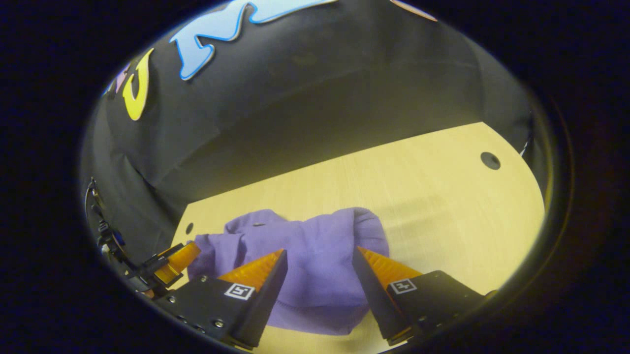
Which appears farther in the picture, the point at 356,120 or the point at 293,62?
the point at 356,120

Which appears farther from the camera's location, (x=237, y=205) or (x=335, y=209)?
(x=237, y=205)

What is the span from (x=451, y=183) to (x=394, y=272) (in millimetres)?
226

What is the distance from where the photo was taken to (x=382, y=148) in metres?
0.34

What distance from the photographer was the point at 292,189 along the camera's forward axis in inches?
14.27

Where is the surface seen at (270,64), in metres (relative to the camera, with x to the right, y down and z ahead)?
(-0.084, -0.247, 0.209)

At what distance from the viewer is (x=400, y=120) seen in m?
0.30

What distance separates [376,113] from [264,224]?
35.0 centimetres

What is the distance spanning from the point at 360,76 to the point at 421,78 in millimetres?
146

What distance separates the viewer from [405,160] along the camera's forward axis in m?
0.29

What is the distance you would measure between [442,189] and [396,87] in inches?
9.59

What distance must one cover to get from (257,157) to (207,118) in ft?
0.58

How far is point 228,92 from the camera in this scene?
0.25 meters

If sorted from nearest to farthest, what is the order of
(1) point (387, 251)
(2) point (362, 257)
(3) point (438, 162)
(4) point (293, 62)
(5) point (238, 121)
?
(2) point (362, 257)
(1) point (387, 251)
(4) point (293, 62)
(3) point (438, 162)
(5) point (238, 121)

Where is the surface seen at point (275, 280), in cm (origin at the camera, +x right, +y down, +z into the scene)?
(-3.2, 9.0, 10.0)

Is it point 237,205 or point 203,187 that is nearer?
point 237,205

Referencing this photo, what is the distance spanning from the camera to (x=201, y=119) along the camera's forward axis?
0.29m

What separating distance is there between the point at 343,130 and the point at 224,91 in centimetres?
28.4

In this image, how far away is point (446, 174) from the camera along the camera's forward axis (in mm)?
218

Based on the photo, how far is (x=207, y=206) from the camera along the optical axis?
1.561 feet

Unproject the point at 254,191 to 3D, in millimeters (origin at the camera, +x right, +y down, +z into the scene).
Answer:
(-170, 35, 416)

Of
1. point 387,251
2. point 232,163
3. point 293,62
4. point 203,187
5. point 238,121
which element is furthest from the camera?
point 203,187

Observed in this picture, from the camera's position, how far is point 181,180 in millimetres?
467
